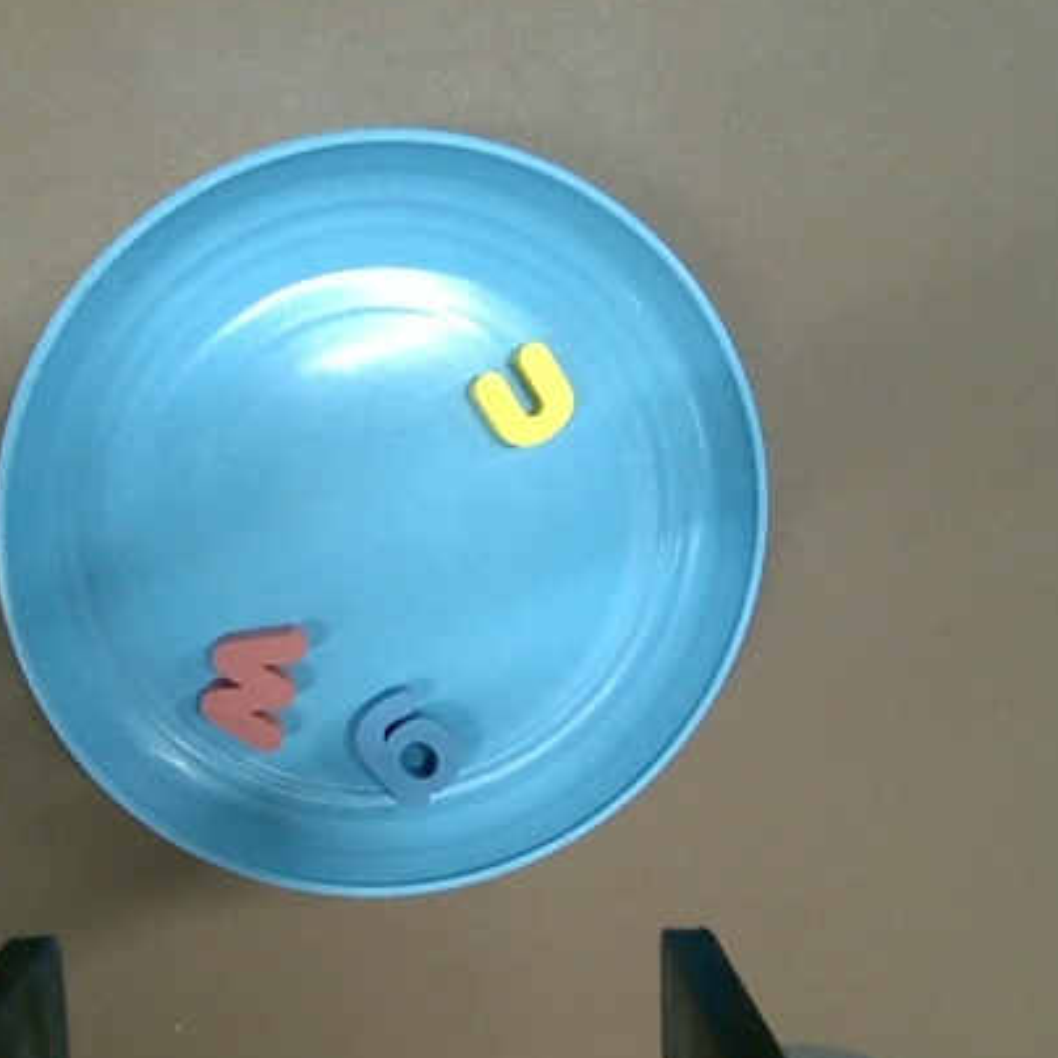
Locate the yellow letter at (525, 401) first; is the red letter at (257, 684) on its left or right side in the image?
left

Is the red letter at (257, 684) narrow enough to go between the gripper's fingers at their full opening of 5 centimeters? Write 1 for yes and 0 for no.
1

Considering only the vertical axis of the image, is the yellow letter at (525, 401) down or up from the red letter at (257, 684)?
up

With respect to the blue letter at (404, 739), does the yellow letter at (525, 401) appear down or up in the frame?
up

